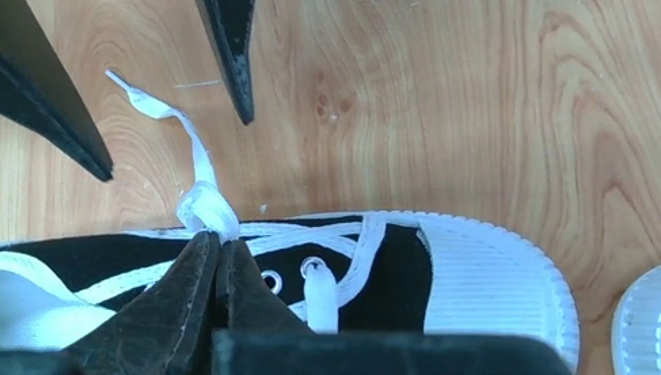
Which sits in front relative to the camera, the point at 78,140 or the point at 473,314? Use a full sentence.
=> Out of the point at 78,140 and the point at 473,314, closest to the camera is the point at 78,140.
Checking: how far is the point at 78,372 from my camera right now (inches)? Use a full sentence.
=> The point at 78,372 is at a depth of 1.5 in.
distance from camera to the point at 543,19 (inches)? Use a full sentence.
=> The point at 543,19 has a depth from the camera of 10.3 in.
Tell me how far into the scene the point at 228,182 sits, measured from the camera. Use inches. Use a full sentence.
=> In camera coordinates, the point at 228,182 has a depth of 10.3 in.
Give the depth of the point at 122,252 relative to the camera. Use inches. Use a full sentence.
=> Measured from the camera, the point at 122,252 is 7.6 in away.
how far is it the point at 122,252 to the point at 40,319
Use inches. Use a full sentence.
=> The Euclidean distance from the point at 122,252 to the point at 40,319 measures 2.4 in.
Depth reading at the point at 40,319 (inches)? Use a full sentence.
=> The picture puts the point at 40,319 at a depth of 8.7 in.
